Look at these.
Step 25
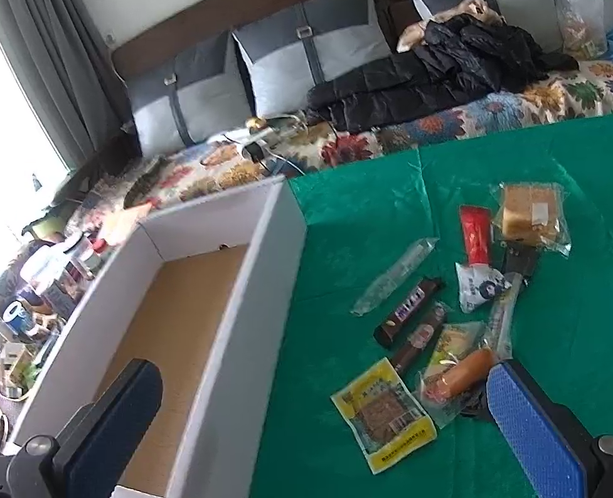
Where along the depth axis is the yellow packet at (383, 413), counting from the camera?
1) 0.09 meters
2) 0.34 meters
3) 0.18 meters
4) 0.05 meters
2) 0.34 meters

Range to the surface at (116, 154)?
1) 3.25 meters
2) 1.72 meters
2) 1.72 meters

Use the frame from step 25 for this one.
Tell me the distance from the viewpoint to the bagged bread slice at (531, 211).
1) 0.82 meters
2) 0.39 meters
2) 0.39 meters

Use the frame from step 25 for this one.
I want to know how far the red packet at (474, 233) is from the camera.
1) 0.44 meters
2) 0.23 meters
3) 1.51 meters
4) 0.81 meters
1) 0.44 meters

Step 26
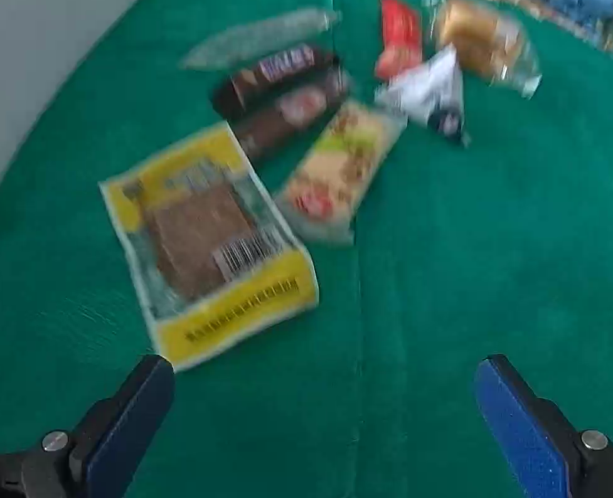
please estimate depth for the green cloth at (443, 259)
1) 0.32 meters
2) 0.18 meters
2) 0.18 meters

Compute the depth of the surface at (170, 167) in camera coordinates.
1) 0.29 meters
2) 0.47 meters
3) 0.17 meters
3) 0.17 meters

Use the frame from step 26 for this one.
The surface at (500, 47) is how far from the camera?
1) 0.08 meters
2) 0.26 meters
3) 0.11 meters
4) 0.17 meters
2) 0.26 meters

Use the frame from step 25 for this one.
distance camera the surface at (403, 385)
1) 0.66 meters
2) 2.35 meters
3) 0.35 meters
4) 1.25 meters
3) 0.35 meters

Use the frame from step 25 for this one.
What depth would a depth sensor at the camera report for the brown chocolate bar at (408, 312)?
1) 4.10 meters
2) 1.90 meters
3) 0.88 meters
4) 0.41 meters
4) 0.41 meters

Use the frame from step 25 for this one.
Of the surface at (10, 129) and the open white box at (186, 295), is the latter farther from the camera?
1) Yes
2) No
2) No

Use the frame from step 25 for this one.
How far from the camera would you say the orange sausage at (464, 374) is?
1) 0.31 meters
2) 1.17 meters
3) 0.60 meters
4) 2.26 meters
1) 0.31 meters

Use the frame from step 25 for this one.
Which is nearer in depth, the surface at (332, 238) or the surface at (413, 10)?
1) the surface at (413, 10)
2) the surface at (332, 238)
2) the surface at (332, 238)

